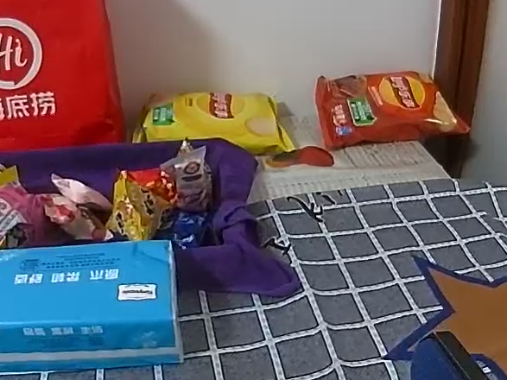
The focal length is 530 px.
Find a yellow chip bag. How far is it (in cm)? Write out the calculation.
Position in the image: (217, 118)
Edge pixels: (144, 110), (285, 128)
Span in the image = √((285 - 144)² + (128 - 110)²) = 142 px
Physical span ≈ 17.4 cm
Depth = focal length × physical span / span in the image = 530 × 17.4 / 142 = 64.9 cm
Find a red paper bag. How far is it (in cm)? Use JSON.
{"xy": [14, 45], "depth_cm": 55.5}
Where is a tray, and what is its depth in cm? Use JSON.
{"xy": [251, 265], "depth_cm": 42.9}
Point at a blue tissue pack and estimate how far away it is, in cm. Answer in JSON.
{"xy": [79, 300], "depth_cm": 35.6}
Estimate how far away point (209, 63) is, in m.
0.698
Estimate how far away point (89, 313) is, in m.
0.347
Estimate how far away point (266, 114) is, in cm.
65.8
